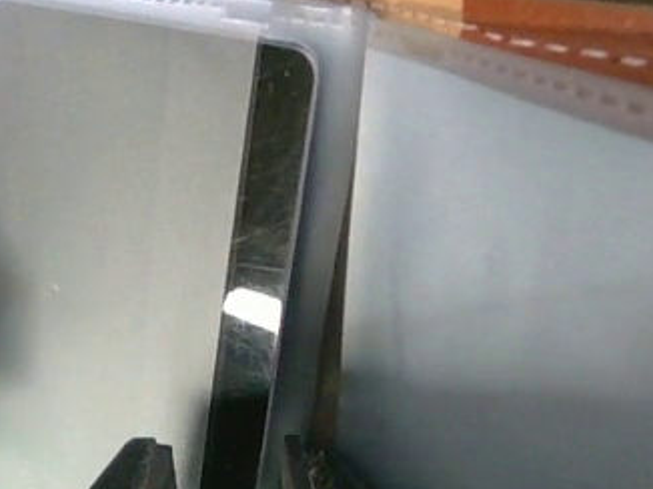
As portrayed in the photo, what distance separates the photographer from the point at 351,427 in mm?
85

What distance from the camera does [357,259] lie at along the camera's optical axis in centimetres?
8.0

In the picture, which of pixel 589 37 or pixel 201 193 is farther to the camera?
pixel 201 193

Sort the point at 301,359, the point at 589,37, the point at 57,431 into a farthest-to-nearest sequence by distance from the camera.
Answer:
the point at 57,431, the point at 301,359, the point at 589,37

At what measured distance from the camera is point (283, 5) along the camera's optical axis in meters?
0.079

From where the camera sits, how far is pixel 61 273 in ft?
0.344

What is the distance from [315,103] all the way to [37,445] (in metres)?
0.074

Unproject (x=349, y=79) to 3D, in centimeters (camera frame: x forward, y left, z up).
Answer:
(7.6, -0.2, 1.6)

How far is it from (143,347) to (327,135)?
0.038 meters

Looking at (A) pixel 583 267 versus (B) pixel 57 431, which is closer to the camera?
(A) pixel 583 267

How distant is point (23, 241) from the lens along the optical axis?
0.359 feet

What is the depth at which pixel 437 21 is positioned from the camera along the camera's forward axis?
2.83 inches

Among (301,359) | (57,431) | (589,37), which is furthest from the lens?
(57,431)

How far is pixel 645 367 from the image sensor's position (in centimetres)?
6.5

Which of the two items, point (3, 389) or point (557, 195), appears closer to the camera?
point (557, 195)

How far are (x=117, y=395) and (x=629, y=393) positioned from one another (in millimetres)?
63

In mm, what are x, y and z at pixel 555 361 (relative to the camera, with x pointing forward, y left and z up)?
(70, -19, -10)

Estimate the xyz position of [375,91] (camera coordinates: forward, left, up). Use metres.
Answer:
(0.076, -0.005, 0.015)

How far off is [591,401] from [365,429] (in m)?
0.024

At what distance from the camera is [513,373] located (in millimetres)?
72

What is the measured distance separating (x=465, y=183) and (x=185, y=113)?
1.29 inches

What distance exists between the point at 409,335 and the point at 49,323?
0.057 m

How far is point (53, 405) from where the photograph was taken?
11.2 centimetres
